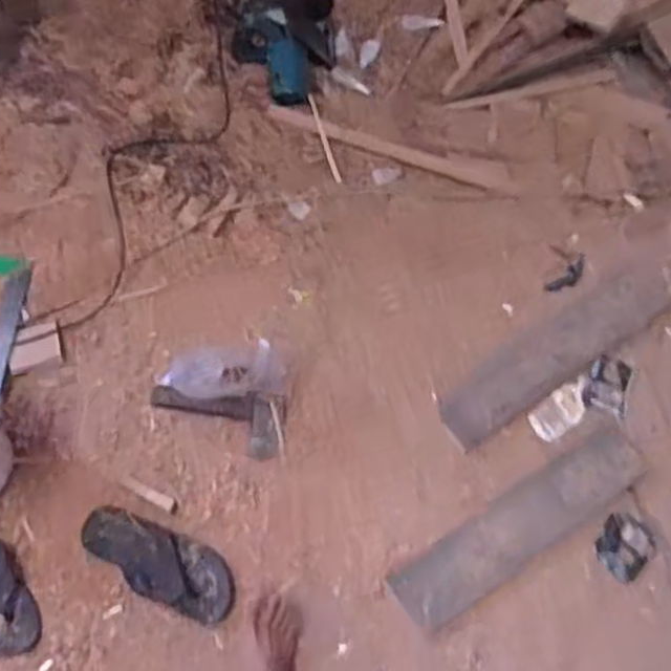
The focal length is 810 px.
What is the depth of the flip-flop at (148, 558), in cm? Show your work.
Endpoints: (82, 527), (234, 600)
Real size ≈ 28.6 cm
Size in the image = √((234 - 82)² + (600 - 527)²) = 169 px
Depth = focal length × real size / size in the image = 810 × 28.6 / 169 = 137.1 cm
